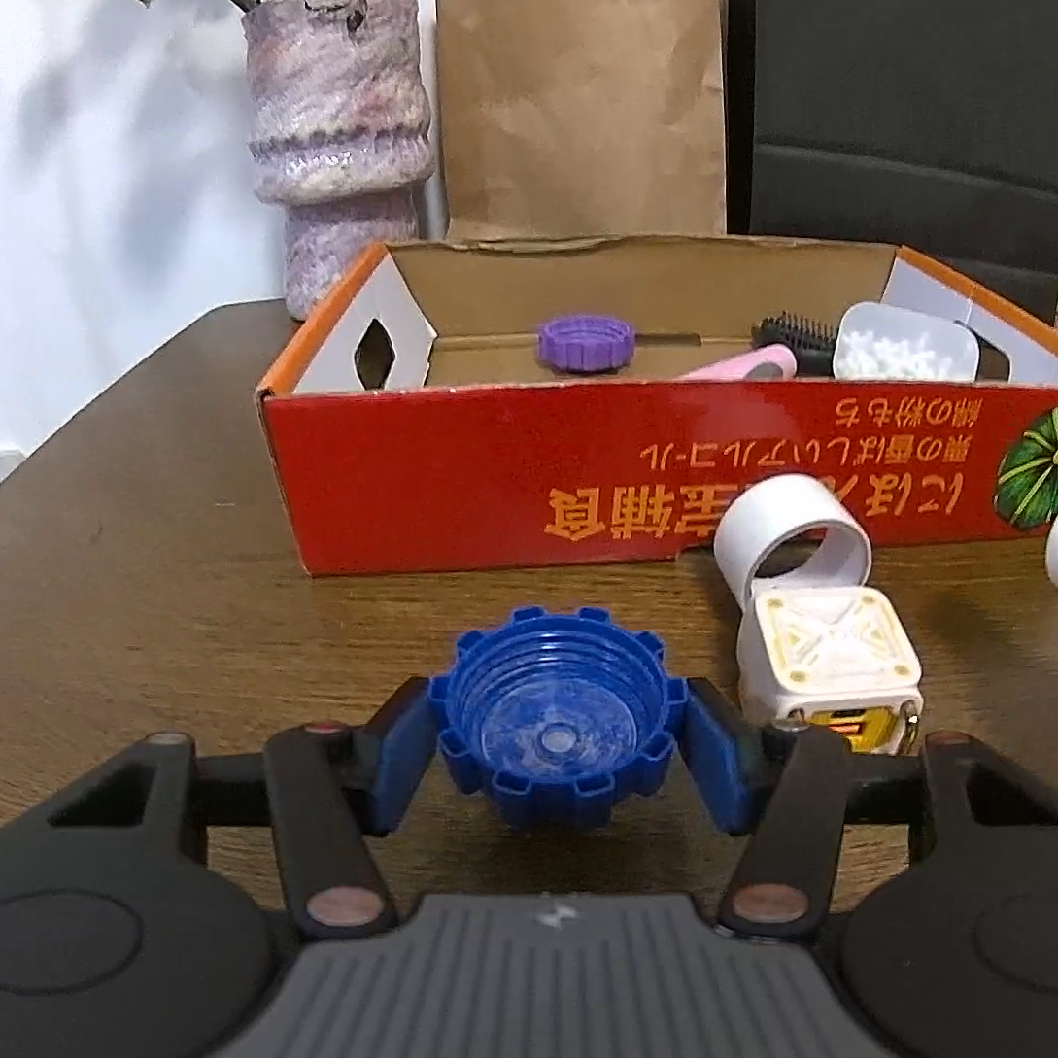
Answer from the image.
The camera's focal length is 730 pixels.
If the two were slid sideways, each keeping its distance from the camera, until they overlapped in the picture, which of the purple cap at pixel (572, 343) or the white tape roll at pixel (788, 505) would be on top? The white tape roll.
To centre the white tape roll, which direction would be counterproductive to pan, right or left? Left.
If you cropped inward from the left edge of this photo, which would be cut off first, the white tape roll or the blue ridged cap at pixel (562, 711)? The blue ridged cap.
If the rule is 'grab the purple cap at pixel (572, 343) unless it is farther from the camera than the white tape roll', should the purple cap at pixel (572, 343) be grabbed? No.
